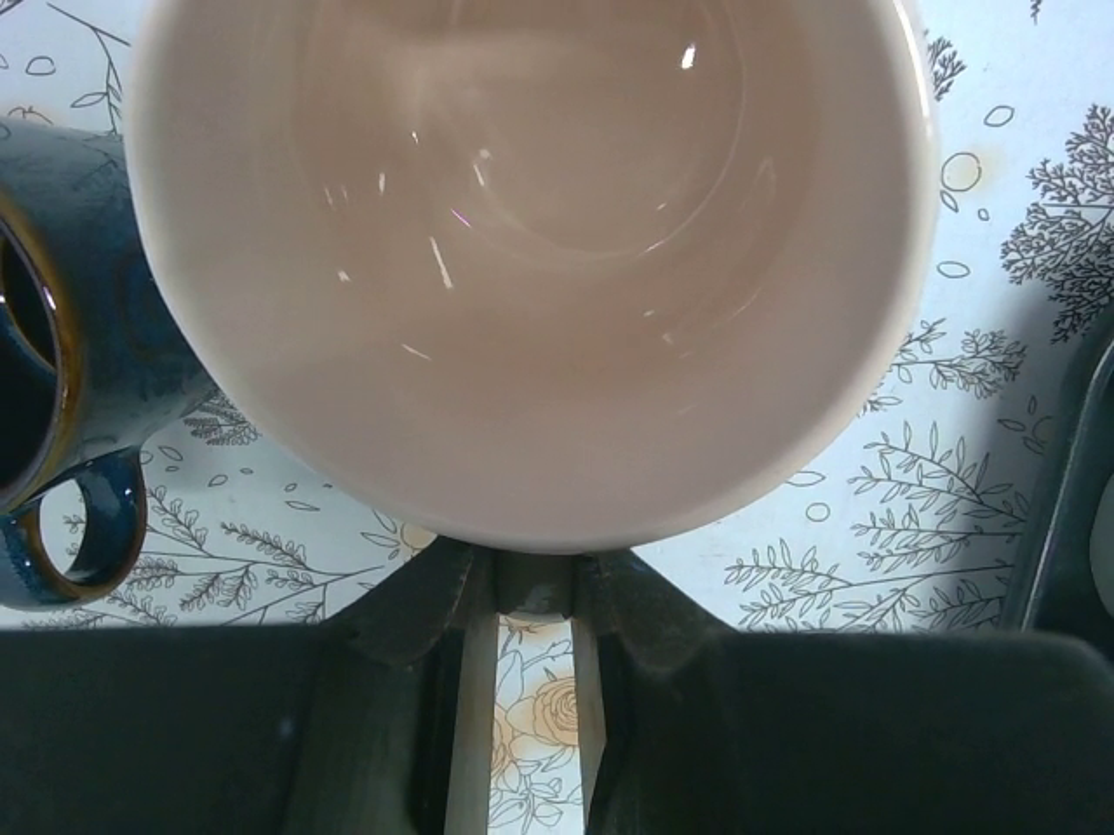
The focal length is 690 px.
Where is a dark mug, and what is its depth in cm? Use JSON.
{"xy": [98, 366], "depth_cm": 10.1}
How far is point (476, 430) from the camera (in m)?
0.112
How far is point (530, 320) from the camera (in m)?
0.133
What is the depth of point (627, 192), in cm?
14.2
